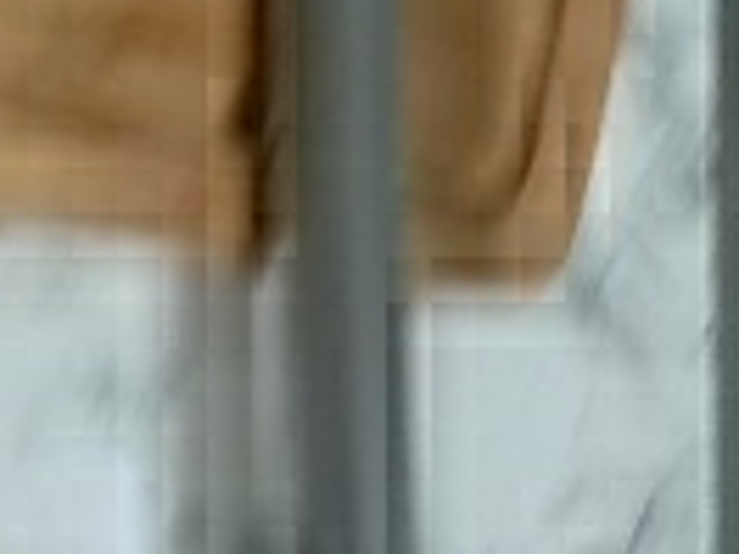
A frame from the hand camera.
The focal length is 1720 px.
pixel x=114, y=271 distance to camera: 235 mm
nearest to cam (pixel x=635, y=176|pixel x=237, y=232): Pixel x=237, y=232
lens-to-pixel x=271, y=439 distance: 256 mm
